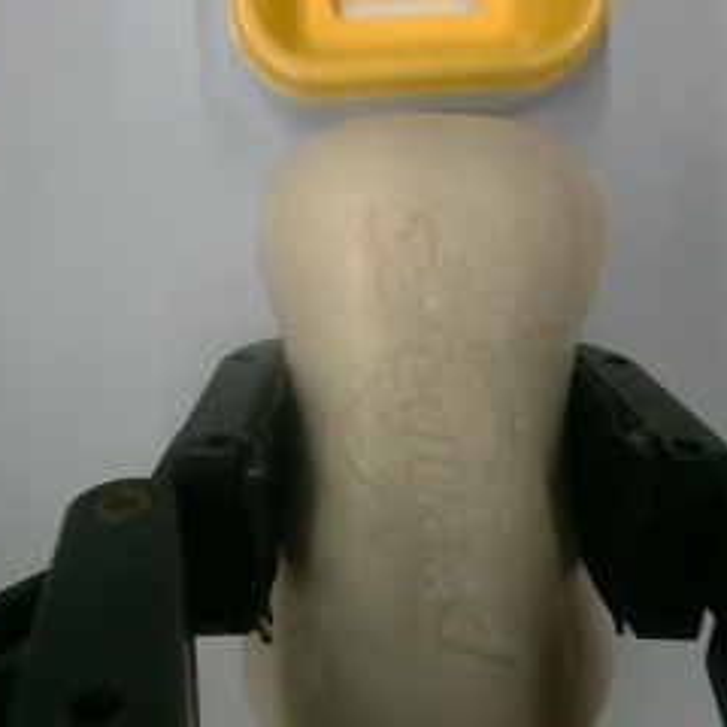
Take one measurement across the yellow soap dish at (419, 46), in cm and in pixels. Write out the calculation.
Physical span ≈ 8.6 cm
Edges: (237, 53), (589, 53)
Span in pixels = 589 - 237 = 352 px
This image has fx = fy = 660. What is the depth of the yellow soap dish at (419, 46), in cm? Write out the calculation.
Distance = focal length × physical span / span in pixels = 660 × 8.6 / 352 = 16.1 cm
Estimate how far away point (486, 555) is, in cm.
6.9
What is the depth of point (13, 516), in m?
0.20
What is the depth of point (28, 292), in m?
0.20
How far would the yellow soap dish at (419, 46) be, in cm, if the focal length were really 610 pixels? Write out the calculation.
Distance = focal length × physical span / span in pixels = 610 × 8.6 / 352 = 14.9 cm
